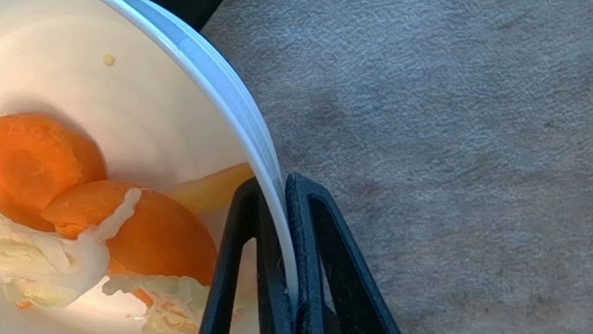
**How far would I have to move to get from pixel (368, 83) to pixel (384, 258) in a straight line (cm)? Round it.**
around 24 cm

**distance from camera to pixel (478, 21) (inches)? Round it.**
around 27 in

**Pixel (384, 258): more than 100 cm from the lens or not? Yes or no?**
no

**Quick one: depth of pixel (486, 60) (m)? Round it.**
around 0.68 m

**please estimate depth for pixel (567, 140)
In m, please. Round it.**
around 0.70 m

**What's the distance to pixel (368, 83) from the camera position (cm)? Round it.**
around 69 cm

